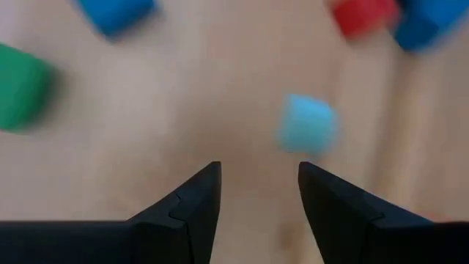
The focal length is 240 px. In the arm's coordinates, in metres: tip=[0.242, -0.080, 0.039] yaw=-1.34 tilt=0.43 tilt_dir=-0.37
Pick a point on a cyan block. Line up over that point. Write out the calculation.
Cyan block: pixel (308, 128)
Going straight down, the gripper lands at: (235, 164)
Gap right in the image ≈ 0.042 m
Gap up in the image ≈ 0.023 m
Image right, in the arm's axes = (cos(yaw), sin(yaw)) = (cos(-1.34), sin(-1.34)) = (0.229, -0.973)
Image up, in the arm's axes = (-sin(yaw), cos(yaw)) = (0.973, 0.229)
Move = gap right · image right + gap up · image up = 0.042 · (0.229, -0.973) + 0.023 · (0.973, 0.229) = (0.032, -0.036) m
Target = tip + move = (0.242, -0.080) + (0.032, -0.036) = (0.274, -0.116) m
Distance to move = √(0.032² + (-0.036)²) = 0.048 m
Lined up already (within 0.02 m)? 0.048 ≥ 0.02, so no
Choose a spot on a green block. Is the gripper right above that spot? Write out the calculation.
Green block: pixel (25, 70)
Going straight down, the gripper lands at: (235, 164)
Gap right in the image ≈ -0.105 m
Gap up in the image ≈ 0.049 m
Image right, in the arm's axes = (cos(yaw), sin(yaw)) = (cos(-1.34), sin(-1.34)) = (0.229, -0.973)
Image up, in the arm's axes = (-sin(yaw), cos(yaw)) = (0.973, 0.229)
Move = gap right · image right + gap up · image up = -0.105 · (0.229, -0.973) + 0.049 · (0.973, 0.229) = (0.024, 0.113) m
Target = tip + move = (0.242, -0.080) + (0.024, 0.113) = (0.266, 0.033) m
Distance to move = √(0.024² + 0.113²) = 0.116 m
Lined up (within 0.02 m)? 0.116 ≥ 0.02, so no
